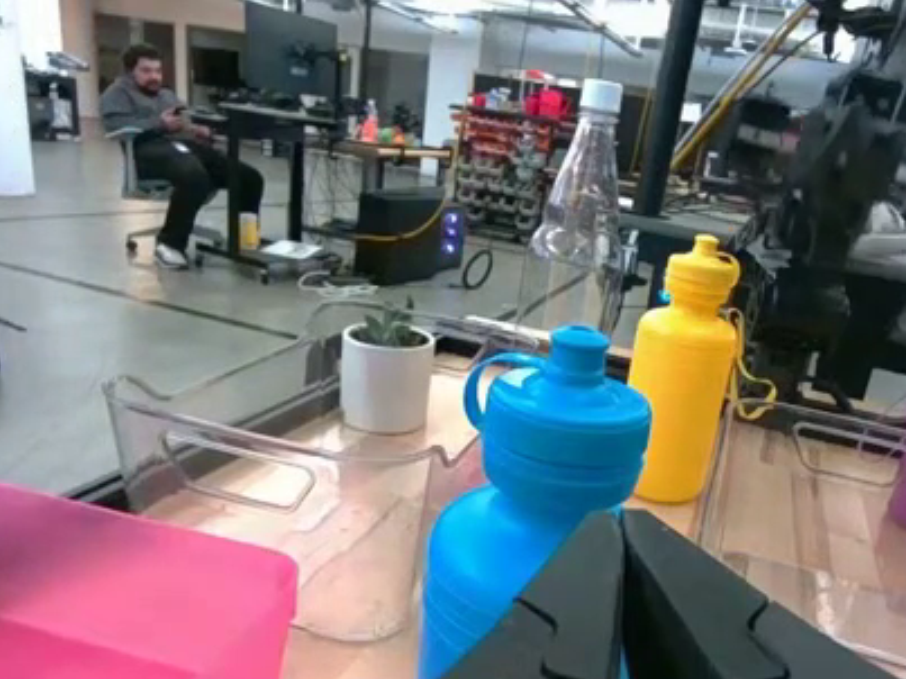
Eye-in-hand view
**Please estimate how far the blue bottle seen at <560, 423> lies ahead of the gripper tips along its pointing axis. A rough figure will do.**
3 inches

